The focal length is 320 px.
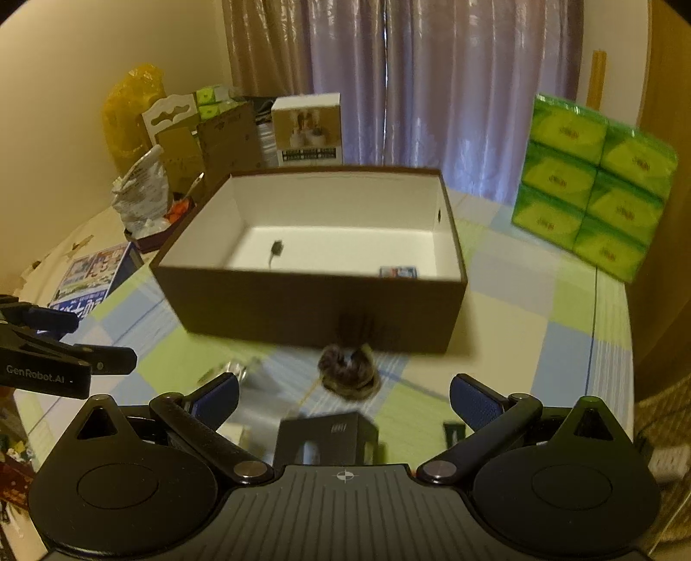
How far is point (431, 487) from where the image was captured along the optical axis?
0.05m

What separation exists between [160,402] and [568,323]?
465 millimetres

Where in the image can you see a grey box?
(323, 436)

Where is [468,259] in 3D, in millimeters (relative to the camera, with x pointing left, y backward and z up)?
(-192, -474, 61)

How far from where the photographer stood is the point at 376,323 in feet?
1.08

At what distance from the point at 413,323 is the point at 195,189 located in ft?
3.85

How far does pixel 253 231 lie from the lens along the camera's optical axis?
55.6cm

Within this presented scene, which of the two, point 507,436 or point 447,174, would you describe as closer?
point 507,436

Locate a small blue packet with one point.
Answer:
(398, 271)

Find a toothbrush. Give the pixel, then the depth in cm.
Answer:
[274, 250], 49.7 cm

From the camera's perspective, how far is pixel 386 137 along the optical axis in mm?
1418

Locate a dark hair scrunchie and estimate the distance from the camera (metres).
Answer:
(348, 373), 0.316 metres

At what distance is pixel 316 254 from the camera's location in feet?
1.63

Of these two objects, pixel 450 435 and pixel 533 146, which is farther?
pixel 533 146

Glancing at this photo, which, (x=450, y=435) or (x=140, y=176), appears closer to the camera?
(x=450, y=435)

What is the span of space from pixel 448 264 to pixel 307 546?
354mm

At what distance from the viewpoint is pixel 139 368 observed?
1.178 ft

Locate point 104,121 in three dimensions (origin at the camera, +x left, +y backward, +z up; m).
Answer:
(1.192, -1.083, 0.880)

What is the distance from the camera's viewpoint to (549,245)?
0.49 meters

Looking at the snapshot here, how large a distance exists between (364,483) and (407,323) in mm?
275

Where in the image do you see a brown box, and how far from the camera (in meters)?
[302,307], 0.327 meters

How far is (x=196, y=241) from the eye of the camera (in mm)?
415
